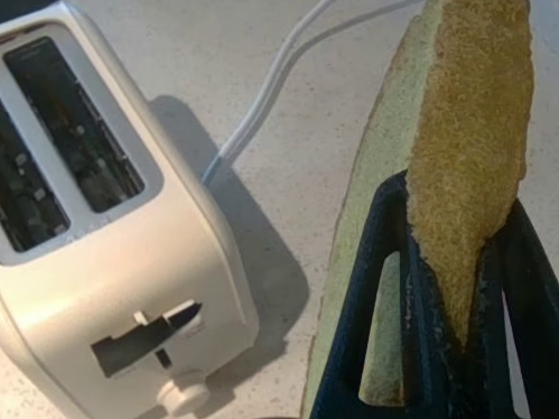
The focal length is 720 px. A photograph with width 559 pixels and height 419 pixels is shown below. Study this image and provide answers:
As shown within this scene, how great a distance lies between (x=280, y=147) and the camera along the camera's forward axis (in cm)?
61.8

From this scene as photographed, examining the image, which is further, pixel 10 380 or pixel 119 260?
pixel 10 380

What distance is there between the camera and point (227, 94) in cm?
64.9

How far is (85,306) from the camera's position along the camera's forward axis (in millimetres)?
372

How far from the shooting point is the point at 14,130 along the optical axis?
430mm

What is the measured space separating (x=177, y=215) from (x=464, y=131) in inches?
11.46

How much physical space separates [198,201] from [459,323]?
30.4cm

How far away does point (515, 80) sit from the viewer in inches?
4.52

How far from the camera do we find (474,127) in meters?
0.110

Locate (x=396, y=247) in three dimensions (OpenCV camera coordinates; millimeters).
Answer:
(18, 6, 107)

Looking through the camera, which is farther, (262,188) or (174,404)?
(262,188)

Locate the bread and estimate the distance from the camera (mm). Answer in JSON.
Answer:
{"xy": [471, 128], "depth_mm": 110}

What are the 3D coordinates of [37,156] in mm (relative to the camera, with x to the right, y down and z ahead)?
(-133, -29, 421)

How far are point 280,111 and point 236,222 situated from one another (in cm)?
11.6

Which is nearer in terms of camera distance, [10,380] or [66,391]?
[66,391]

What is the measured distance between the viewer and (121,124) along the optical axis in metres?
0.425

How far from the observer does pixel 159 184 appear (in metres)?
0.401

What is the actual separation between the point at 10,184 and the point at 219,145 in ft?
0.765
